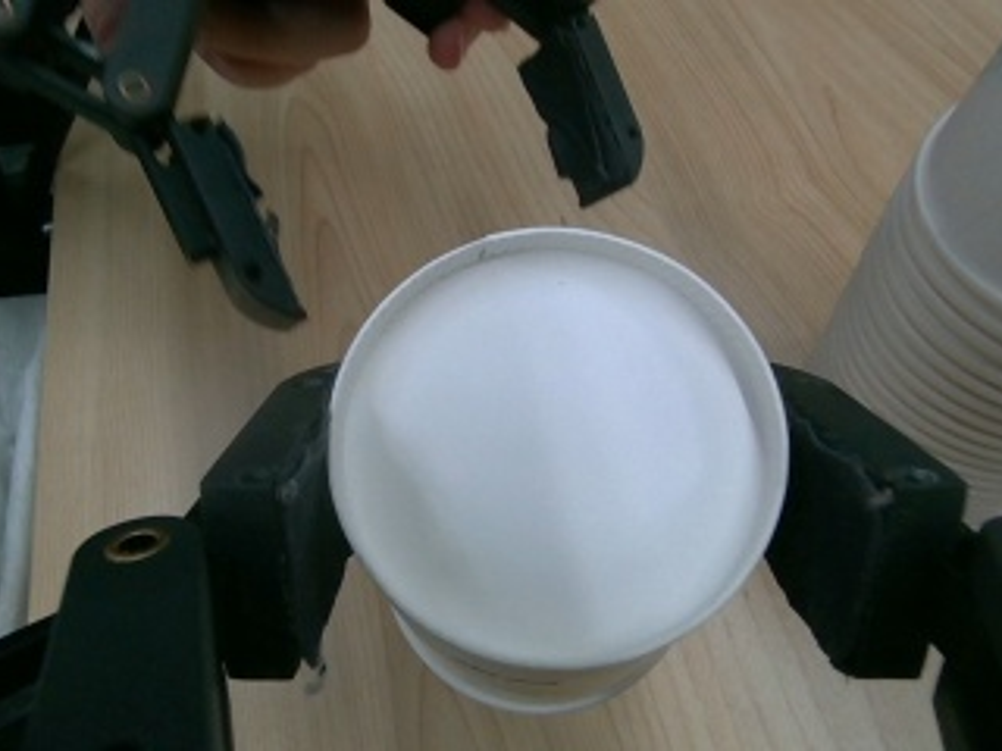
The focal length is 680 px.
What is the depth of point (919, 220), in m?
0.13
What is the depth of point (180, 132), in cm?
11.8
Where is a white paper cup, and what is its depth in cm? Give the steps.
Location: (555, 430)
Opposite edges: (413, 280), (691, 627)
Span in pixels = sqrt((691 - 413)^2 + (627 - 280)^2) = 445 px
Actual span: about 5.3 cm
Distance from the camera = focal length * actual span / span in pixels = 680 * 5.3 / 445 = 8.1 cm
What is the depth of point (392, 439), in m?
0.08
